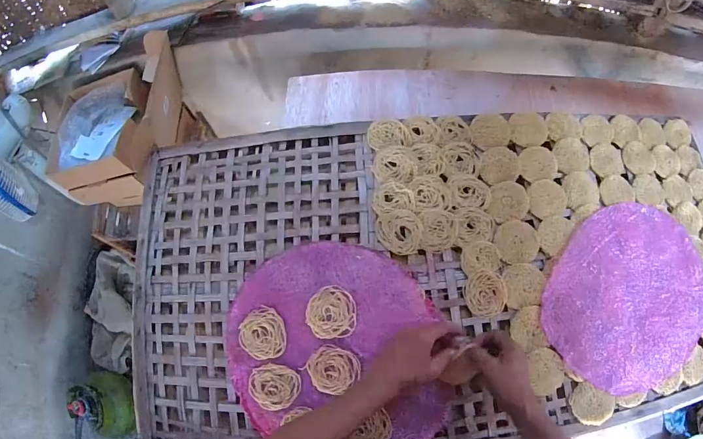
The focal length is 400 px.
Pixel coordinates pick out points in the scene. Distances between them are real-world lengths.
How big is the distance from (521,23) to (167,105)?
2.792 ft

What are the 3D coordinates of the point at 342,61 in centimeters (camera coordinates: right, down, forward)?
(-3.0, -37.5, 91.2)

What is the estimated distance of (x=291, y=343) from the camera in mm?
590

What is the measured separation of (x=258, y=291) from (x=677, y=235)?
2.519 feet

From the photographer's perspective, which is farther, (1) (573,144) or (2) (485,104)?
(2) (485,104)

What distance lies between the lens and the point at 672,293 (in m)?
0.54

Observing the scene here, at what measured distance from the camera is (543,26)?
0.81 m

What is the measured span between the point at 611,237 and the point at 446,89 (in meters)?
0.45

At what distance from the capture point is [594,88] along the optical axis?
763 mm

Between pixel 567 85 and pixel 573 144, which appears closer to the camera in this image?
pixel 573 144

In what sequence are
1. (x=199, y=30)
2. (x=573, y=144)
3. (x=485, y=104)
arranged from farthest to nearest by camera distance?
(x=199, y=30) → (x=485, y=104) → (x=573, y=144)

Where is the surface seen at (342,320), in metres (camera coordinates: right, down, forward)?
(-0.017, 0.151, 0.598)

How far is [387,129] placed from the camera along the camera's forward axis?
28.54 inches

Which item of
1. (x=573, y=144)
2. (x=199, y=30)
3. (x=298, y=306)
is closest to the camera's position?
(x=298, y=306)

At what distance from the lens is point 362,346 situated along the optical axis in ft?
1.92

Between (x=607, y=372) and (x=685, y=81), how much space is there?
84.1 centimetres

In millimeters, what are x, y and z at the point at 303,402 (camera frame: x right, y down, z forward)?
(-80, 270, 556)

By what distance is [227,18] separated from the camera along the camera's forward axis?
0.83 m

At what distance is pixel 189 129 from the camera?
1.02 metres

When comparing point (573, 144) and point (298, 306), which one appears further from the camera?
point (573, 144)

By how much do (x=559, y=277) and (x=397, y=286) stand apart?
0.27 metres

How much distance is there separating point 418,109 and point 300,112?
0.24 m

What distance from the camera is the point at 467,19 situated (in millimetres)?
812
